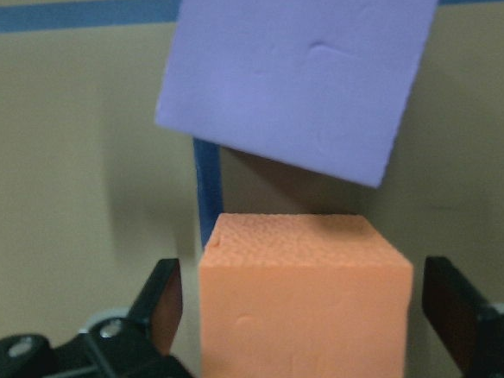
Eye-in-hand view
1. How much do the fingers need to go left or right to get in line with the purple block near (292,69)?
Left 6 mm.
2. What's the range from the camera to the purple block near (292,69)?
97 mm.
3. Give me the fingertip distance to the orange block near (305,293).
49 mm.
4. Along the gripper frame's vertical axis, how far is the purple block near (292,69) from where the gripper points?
Up 74 mm.
